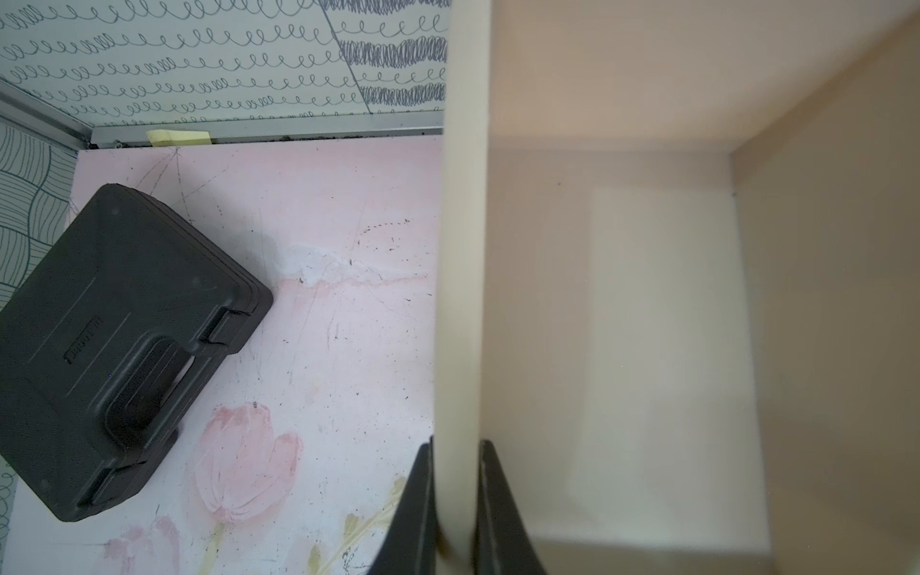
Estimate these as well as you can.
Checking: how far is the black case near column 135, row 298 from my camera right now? 291mm.
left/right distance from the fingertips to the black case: 287mm left.
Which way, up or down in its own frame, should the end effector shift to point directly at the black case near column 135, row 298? Down.
